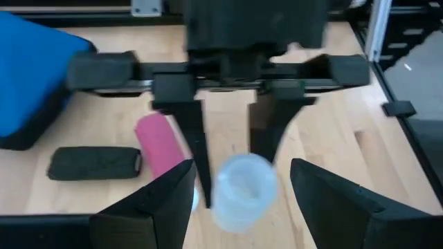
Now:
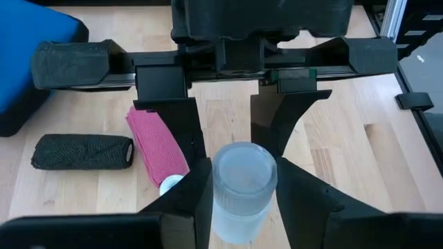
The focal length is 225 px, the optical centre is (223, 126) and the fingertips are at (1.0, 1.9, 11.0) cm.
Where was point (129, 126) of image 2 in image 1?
[137, 137]
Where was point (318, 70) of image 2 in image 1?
[306, 82]
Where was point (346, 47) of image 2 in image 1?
[329, 63]
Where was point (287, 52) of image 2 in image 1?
[279, 66]
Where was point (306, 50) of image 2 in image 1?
[295, 64]
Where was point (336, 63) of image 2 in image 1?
[321, 77]
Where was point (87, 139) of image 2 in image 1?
[99, 150]
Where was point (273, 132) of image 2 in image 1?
[268, 134]
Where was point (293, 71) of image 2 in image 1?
[285, 82]
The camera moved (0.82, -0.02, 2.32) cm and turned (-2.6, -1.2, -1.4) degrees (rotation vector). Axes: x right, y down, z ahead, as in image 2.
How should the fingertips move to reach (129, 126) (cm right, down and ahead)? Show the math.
Same point in image 1: (137, 137)
Lens distortion: small
With the camera's turn undone = (137, 137) rotated by (2.6, 1.2, 1.4) degrees = (142, 125)
Parallax in x = 142 - 129 = 13 px
Pixels from centre = 142 - 223 = -81 px
Depth = (focal length * move right - pixels from centre * move ahead) / parallax = (225 * 0.82 - (-81) * 2.32) / 13 = (184.5 - (-187.92)) / 13 = 372.42 / 13 = 28.6 cm
Right of the camera = (x - centre x) * depth / focal length = (129 - 223) * 28.6 / 225 = -11.9 cm
Down from the camera = (y - centre y) * depth / focal length = (126 - 126) * 28.6 / 225 = 0.0 cm
Offset = (right, down, depth) - fingertips = (-11.9, 0.0, 28.6) - (1.0, 1.9, 11.0) = (-12.9, -1.9, 17.6) cm
If I closed now, would that point be between the fingertips? no
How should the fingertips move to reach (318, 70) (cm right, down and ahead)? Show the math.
Same point in image 1: (306, 82)
Lens distortion: small
With the camera's turn undone = (306, 82) rotated by (2.6, 1.2, 1.4) degrees = (313, 73)
Parallax in x = 313 - 318 = -5 px, too small to triangulate
Estimated depth ~ 12.2 cm
Right of the camera = (x - centre x) * depth / focal length = (318 - 223) * 12.2 / 225 = 5.2 cm
Down from the camera = (y - centre y) * depth / focal length = (70 - 126) * 12.2 / 225 = -3.0 cm
Offset = (right, down, depth) - fingertips = (5.2, -3.0, 12.2) - (1.0, 1.9, 11.0) = (4.2, -4.9, 1.2) cm
If I closed now, would that point be between the fingertips? no
